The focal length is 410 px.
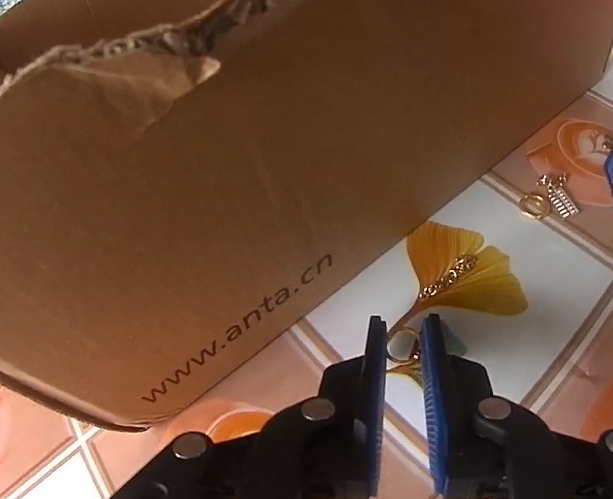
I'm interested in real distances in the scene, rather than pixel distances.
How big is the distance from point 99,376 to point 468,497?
93 millimetres

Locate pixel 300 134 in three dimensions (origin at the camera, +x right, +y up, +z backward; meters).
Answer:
(-0.002, 0.025, -0.088)

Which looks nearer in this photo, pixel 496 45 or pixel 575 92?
pixel 496 45

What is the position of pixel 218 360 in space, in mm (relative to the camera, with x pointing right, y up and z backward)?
(-29, -35, -128)

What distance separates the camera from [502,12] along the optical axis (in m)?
0.096

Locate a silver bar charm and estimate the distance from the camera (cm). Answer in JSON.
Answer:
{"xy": [563, 200], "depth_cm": 14.5}

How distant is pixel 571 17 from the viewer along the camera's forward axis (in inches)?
4.65

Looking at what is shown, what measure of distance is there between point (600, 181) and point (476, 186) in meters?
0.059

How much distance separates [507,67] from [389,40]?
6.1 centimetres

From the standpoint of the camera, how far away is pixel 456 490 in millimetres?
64

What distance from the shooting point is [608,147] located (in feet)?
0.505

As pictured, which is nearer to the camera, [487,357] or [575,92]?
[487,357]

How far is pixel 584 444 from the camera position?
6.2cm

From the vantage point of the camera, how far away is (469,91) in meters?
0.114

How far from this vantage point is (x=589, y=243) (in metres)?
0.131

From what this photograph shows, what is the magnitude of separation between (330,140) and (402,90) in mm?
23

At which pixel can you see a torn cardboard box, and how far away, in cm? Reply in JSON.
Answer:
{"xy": [237, 157], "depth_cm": 8.2}

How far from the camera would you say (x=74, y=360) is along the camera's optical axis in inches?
3.50

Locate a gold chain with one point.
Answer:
(449,280)
